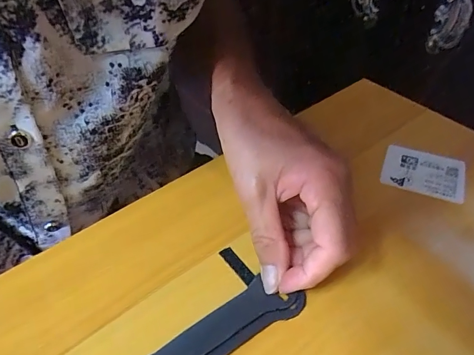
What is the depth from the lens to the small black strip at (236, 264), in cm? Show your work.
Opposite edges: (223, 249), (251, 281)
Physical size across the line of sight ≈ 2.8 cm
Size in the image = √((251 − 223)² + (281 − 249)²) = 43 px
Focal length ≈ 400 px
Depth = focal length × physical size / size in the image = 400 × 2.8 / 43 = 26.0 cm
